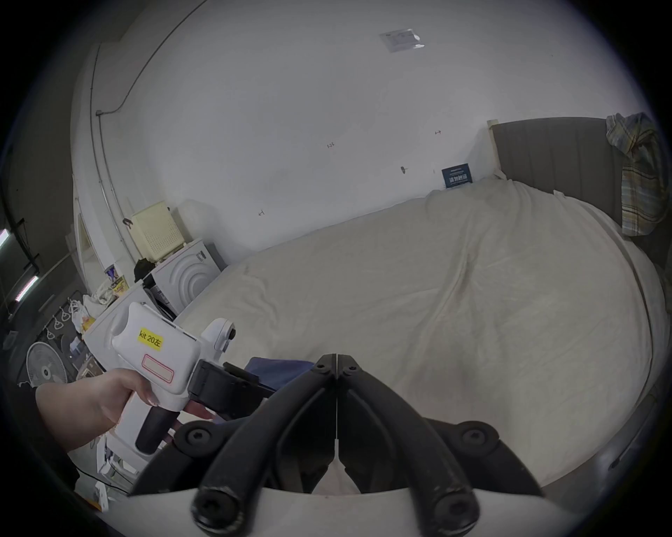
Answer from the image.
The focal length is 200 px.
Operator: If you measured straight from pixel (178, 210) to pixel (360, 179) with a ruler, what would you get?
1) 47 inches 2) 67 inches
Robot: 2) 67 inches
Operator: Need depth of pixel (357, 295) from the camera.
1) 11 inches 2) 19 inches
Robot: 2) 19 inches
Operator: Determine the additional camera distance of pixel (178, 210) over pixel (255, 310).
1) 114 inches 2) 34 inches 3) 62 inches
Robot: 2) 34 inches
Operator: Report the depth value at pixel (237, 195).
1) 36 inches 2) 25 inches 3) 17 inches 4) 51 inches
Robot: 4) 51 inches
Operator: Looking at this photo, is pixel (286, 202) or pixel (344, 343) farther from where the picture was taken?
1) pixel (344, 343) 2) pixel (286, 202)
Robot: 2) pixel (286, 202)
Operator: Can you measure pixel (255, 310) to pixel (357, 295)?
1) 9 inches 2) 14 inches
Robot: 2) 14 inches
